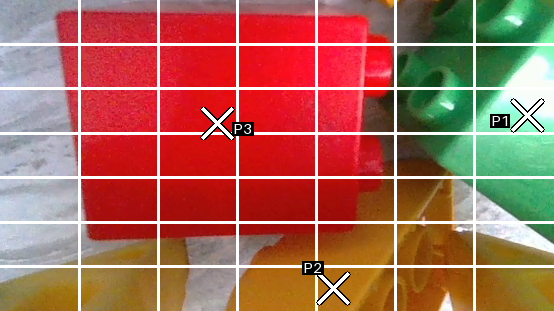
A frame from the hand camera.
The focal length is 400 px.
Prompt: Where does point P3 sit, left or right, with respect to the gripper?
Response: Left.

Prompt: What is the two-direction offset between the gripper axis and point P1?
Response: 1.2 in to the right and 1.8 in up.

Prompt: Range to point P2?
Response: ~2.2 in.

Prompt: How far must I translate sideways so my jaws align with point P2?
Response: 0.1 in to the right.

